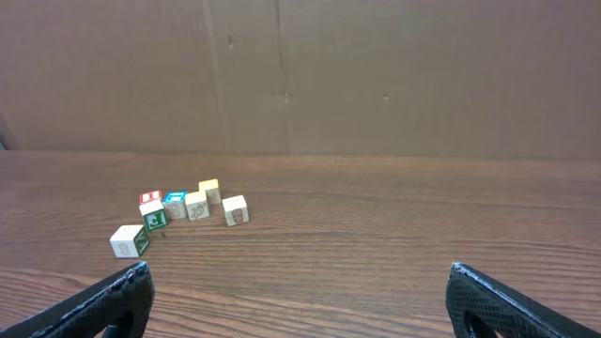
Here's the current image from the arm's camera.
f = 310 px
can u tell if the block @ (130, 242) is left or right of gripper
For the block @ (130, 242), it's left.

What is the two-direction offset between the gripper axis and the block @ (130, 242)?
You'd move 21.2 cm left and 17.1 cm down.

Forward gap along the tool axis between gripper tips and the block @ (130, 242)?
That'd be 23.2 cm.

